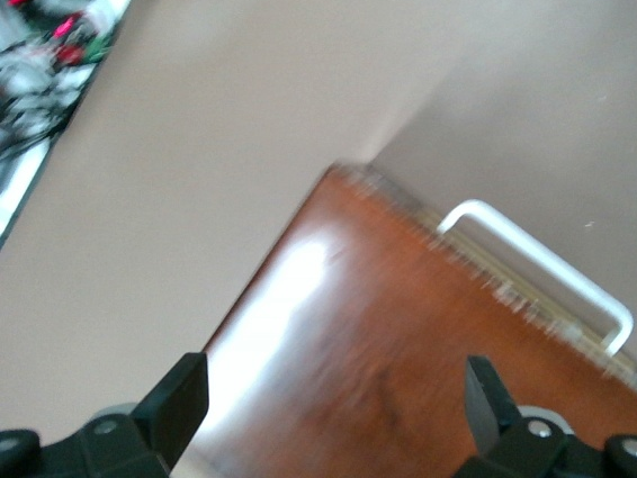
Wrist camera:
The Euclidean distance from the gripper fingertips to the handle near [478, 210] is 0.359 m.
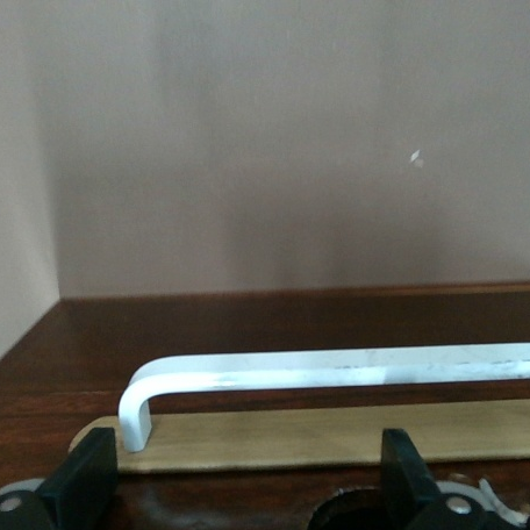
The Euclidean distance from the gripper fingertips to the handle near [509, 360] is 0.098 m.
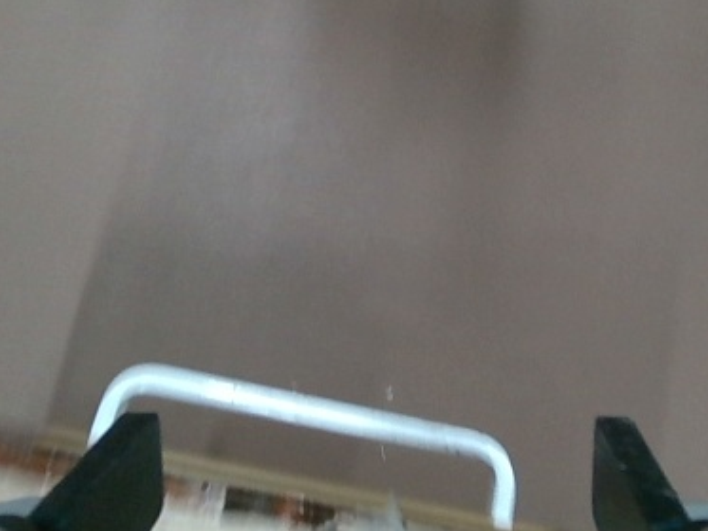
The Euclidean distance from the gripper fingertips to the white loop handle near [175, 384] is 0.288 m.
